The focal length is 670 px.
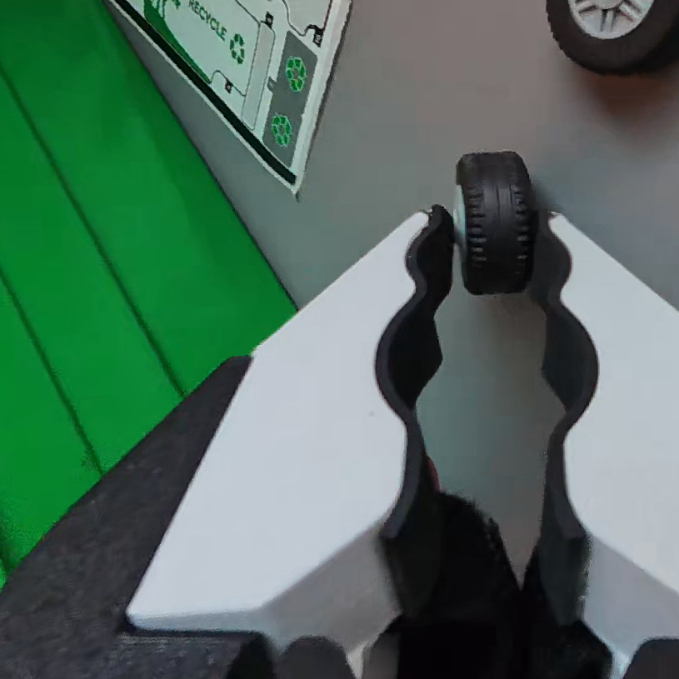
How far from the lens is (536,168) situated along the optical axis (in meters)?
0.144

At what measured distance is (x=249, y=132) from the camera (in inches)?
9.07

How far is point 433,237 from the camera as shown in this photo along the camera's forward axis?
0.124 metres

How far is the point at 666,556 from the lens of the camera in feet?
0.210

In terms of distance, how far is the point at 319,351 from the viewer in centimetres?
10.0

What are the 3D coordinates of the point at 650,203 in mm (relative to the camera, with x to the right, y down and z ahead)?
(64, -28, 124)

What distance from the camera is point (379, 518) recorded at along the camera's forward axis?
74 mm

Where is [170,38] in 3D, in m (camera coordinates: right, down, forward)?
(-0.056, -0.109, 0.254)

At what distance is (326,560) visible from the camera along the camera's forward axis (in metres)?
0.071

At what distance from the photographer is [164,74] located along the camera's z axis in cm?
26.4

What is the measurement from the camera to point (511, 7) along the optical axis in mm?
137
